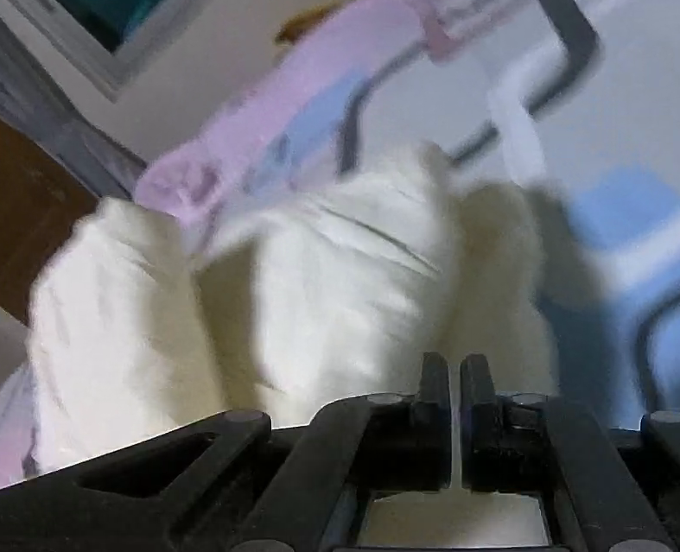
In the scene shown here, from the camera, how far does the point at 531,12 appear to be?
0.478 metres

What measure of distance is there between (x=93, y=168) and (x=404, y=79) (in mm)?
1825

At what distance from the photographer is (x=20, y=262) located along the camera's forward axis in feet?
8.351

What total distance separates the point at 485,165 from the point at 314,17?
1.432 meters

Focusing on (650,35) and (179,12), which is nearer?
(650,35)

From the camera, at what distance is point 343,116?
2.111 feet

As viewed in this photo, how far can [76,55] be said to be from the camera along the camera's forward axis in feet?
6.728

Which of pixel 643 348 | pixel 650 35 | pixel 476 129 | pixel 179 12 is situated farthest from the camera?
pixel 179 12

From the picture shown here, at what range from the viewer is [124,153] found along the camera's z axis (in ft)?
7.221

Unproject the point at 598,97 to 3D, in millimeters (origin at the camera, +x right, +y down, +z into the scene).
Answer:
(154, -107, 354)

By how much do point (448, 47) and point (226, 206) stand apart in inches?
12.84

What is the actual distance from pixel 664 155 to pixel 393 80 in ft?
1.176

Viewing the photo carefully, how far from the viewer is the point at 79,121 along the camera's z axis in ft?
6.919

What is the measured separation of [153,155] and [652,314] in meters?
2.219

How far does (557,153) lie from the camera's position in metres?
0.352

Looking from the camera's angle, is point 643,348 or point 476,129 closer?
point 643,348

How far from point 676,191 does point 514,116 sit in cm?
16.1

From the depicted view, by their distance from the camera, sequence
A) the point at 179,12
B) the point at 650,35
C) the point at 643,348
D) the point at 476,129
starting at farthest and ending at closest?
the point at 179,12 > the point at 476,129 > the point at 650,35 > the point at 643,348

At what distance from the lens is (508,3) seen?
523 mm

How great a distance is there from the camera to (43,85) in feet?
6.611

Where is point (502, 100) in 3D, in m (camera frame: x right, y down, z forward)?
(0.114, -0.125, 0.434)

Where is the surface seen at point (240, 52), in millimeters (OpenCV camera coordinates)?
(-347, -726, 2025)
